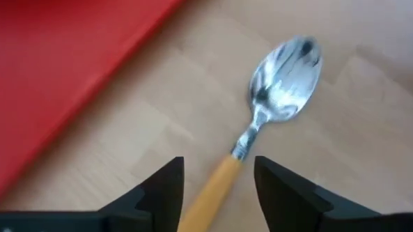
Gripper needs to face the spoon at (268, 98). What's the shift across and up/down?
Answer:
right: 3.7 cm, up: 2.0 cm
tcp to the spoon at (268, 98) along the approach axis, how far
Answer:
about 5.2 cm
